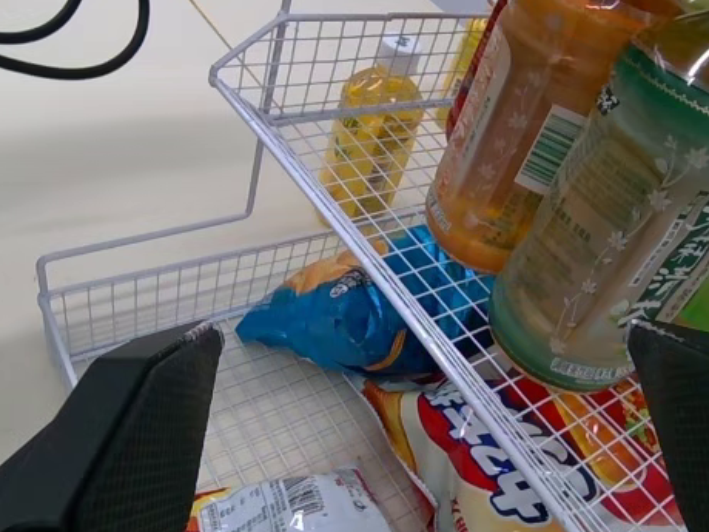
5cm of clearance, enough for the white cap at x=401, y=53? (Y/N)
Y
Estimate the distance from the camera to the white cap at x=401, y=53. In cm, please.
37.9cm
